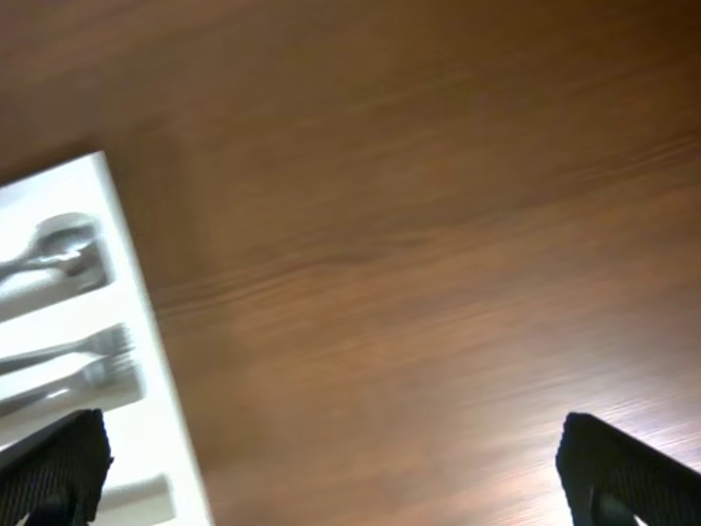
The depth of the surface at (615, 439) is 8.0 cm.
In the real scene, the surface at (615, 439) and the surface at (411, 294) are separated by 35.0 cm, point to point.
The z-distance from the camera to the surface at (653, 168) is 42.0 cm.
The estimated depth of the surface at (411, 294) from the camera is 43.0 cm.
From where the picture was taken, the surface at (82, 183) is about 41.0 cm away.
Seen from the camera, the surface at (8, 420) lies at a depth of 44.9 cm.
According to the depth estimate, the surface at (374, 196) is 43.6 cm from the camera.
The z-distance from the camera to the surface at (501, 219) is 42.7 cm.
